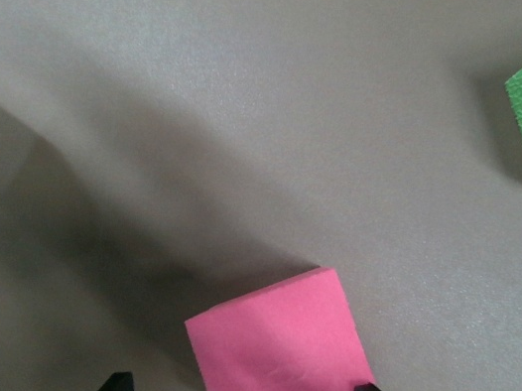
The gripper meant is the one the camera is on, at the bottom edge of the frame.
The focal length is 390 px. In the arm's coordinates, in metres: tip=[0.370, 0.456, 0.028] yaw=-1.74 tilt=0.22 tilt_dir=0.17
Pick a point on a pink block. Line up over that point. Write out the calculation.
Pink block: pixel (281, 354)
Spot straight below the gripper: (247, 376)
Error right in the image ≈ 0.016 m
Error up in the image ≈ 0.015 m
Image right, in the arm's axes = (cos(yaw), sin(yaw)) = (cos(-1.74), sin(-1.74)) = (-0.168, -0.986)
Image up, in the arm's axes = (-sin(yaw), cos(yaw)) = (0.986, -0.168)
Move = error right × image right + error up × image up = 0.016 × (-0.168, -0.986) + 0.015 × (0.986, -0.168) = (0.012, -0.018) m
Goal = tip + move = (0.370, 0.456) + (0.012, -0.018) = (0.382, 0.438) m
Distance to move = √(0.012² + (-0.018)²) = 0.022 m
Lined up to begin with (within 0.02 m)? 0.022 ≥ 0.02, so no
